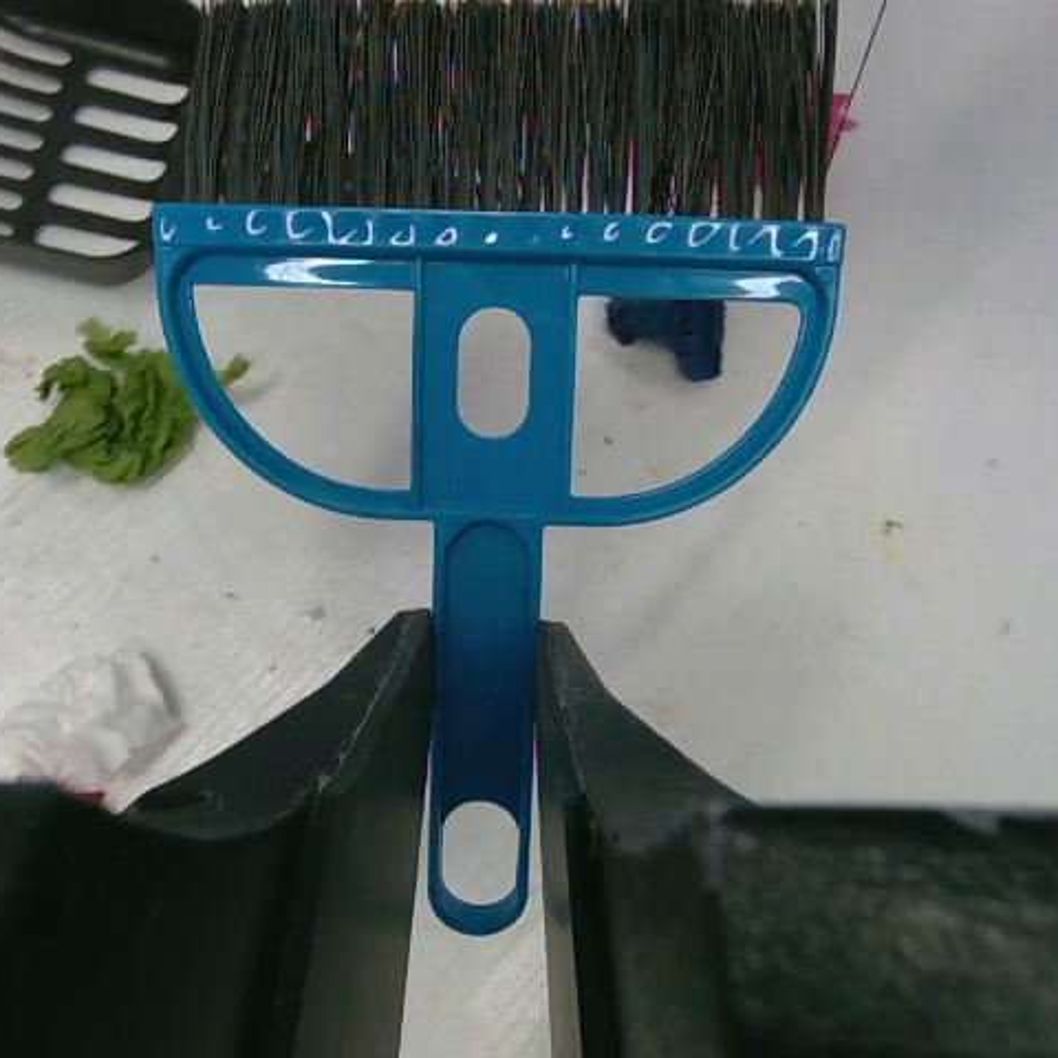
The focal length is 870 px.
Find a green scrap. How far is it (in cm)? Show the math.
Position in the image: (122, 424)
Endpoints: (84, 472), (147, 348)
Size in the image = sqrt((147 - 84)**2 + (472 - 348)**2) = 139 px
True size ~ 4.2 cm
Depth = focal length * true size / size in the image = 870 * 4.2 / 139 = 26.3 cm
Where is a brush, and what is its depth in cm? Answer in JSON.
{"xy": [519, 155], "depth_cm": 13.2}
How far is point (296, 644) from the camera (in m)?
0.262
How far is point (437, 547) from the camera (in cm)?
14.1
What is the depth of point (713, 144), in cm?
13.2
